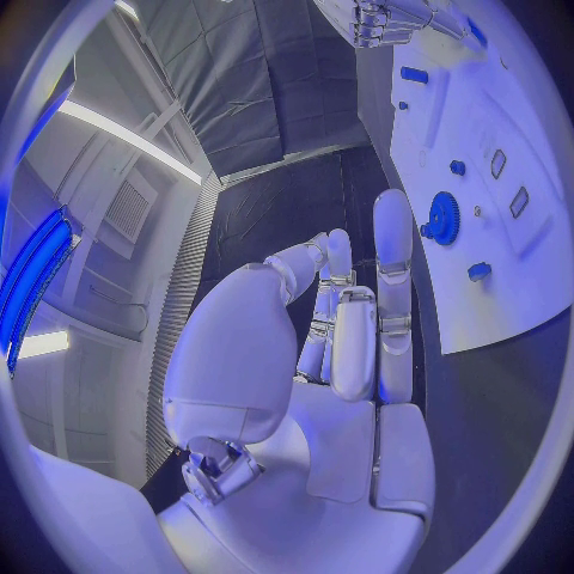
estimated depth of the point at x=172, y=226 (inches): 64.3
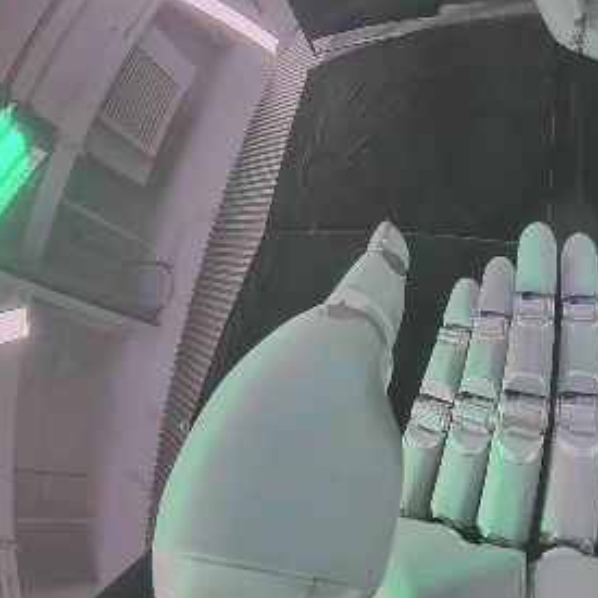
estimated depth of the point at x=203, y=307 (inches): 60.1
